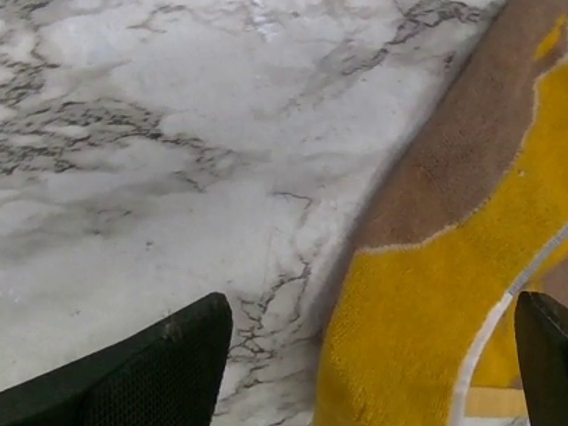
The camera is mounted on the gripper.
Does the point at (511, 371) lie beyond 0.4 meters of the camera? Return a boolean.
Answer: False
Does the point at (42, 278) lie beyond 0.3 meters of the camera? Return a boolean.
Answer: False
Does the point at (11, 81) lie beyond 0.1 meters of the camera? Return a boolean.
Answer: True
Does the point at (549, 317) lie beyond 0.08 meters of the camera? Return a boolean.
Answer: True
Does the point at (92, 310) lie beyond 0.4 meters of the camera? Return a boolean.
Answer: False
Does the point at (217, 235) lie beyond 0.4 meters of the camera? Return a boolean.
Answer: False
